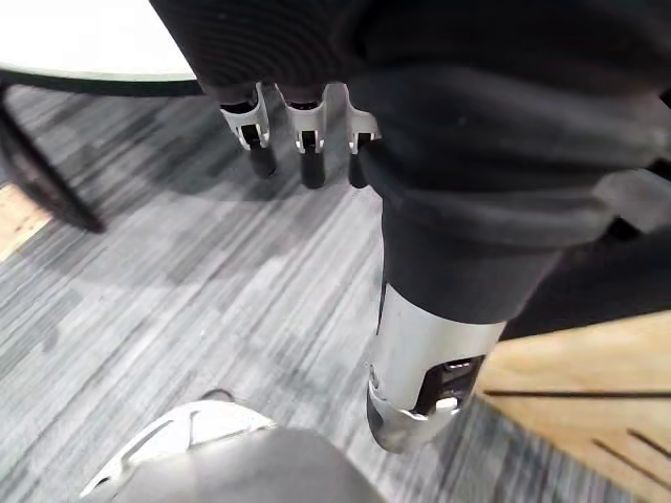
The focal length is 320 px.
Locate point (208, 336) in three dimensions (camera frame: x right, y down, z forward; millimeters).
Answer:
(-239, 134, 558)

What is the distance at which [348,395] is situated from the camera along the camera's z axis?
56.7cm

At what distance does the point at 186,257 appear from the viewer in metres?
0.603

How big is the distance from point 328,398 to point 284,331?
5.58 inches

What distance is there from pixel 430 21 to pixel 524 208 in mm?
35

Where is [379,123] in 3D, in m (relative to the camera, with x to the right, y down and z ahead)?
(0.007, -0.028, 0.065)

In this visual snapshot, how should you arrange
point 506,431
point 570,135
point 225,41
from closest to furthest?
point 570,135 → point 225,41 → point 506,431

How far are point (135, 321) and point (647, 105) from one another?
2.146 feet

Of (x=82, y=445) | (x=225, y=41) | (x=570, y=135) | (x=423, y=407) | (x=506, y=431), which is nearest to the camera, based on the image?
(x=570, y=135)

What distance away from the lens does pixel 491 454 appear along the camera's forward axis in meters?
0.588

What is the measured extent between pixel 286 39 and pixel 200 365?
572mm

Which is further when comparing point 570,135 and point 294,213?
point 294,213

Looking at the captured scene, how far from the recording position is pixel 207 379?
532mm

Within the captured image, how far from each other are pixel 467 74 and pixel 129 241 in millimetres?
687

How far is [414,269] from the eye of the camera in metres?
0.075

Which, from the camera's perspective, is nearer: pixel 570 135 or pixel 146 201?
pixel 570 135

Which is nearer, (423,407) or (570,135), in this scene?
(570,135)

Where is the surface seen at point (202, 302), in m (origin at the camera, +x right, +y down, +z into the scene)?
(-0.258, 0.075, 0.578)

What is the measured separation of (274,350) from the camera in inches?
22.43

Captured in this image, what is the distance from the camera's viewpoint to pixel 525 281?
0.071m

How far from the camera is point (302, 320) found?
0.601m

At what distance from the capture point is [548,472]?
598 mm

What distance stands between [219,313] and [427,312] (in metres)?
0.561
